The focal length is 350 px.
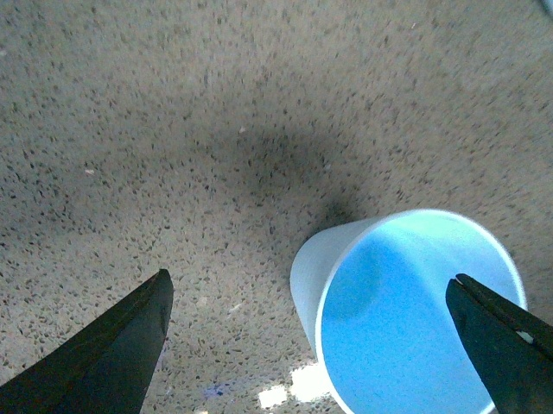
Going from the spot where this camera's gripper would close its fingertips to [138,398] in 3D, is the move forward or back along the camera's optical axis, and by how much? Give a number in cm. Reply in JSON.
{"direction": "back", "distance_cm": 1.8}

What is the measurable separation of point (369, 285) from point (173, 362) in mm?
112

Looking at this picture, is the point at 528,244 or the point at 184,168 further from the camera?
the point at 528,244

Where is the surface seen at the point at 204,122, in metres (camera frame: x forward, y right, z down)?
(0.184, -0.038, -0.048)

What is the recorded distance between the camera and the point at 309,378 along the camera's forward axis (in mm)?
189

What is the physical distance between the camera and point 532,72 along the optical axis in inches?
8.90

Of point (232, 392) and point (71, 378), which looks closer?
point (71, 378)

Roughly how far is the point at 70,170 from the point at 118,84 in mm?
50

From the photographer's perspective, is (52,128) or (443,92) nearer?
(52,128)

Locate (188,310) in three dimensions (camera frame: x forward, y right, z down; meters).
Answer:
(0.178, -0.045, 0.051)

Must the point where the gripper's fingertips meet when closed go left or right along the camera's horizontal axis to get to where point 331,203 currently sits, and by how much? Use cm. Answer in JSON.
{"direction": "right", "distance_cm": 2.2}

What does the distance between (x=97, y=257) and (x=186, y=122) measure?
0.08 metres

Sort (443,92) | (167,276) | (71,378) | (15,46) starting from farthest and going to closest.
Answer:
1. (443,92)
2. (15,46)
3. (167,276)
4. (71,378)

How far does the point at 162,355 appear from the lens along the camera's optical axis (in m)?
0.17

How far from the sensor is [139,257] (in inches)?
6.86

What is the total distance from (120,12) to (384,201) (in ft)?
0.58

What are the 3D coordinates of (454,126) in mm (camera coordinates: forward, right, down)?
(213, 111, -53)

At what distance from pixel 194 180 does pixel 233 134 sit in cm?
3.3

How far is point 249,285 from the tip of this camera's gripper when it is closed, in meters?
0.09

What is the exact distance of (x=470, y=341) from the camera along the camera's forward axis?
92 millimetres

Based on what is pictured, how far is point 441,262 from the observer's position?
0.14 m

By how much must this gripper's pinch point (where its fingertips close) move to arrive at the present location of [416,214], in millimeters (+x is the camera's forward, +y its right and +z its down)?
(13, 38, -21)

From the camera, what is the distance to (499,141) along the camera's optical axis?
218 mm

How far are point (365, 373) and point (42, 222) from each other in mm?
164

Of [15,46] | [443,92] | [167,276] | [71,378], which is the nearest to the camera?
[71,378]

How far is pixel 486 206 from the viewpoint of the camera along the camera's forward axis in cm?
21.4

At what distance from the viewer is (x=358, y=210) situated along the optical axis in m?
0.20
